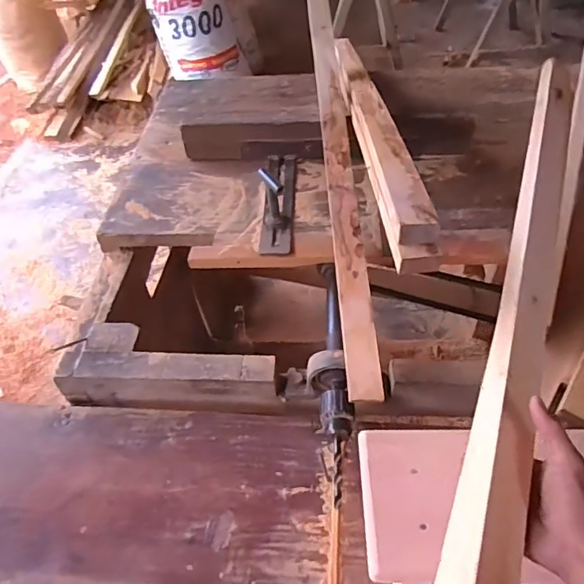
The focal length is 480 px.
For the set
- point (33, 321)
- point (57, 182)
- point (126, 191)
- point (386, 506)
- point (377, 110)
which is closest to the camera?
point (386, 506)

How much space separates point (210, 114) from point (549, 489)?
1.150 m

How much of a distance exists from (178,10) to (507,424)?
94.39 inches

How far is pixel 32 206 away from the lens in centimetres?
225.2

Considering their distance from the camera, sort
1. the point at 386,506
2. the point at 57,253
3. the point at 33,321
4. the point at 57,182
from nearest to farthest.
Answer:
the point at 386,506 → the point at 33,321 → the point at 57,253 → the point at 57,182

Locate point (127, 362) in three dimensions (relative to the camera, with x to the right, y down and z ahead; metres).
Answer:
(-0.293, 0.125, 0.855)

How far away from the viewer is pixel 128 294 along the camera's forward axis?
1033 millimetres

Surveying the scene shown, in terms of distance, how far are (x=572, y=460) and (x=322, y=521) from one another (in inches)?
15.47

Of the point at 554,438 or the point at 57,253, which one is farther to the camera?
the point at 57,253

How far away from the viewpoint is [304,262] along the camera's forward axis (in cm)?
93.8

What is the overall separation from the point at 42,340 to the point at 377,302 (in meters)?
1.259

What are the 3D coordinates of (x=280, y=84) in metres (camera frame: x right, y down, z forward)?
(-0.034, -0.594, 1.369)

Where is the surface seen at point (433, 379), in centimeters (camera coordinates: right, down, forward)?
(23.5, 14.6, 81.0)

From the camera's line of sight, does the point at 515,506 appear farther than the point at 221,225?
No

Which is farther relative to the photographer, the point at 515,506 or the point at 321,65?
the point at 321,65

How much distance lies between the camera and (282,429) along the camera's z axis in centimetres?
81.9

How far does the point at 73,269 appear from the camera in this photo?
6.544ft

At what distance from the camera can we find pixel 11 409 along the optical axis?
89.6 centimetres

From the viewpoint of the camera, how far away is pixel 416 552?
0.551 meters

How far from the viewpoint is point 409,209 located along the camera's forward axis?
0.613m

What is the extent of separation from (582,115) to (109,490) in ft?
4.035

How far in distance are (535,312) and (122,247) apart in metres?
0.796

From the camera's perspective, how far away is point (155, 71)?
257.8 cm
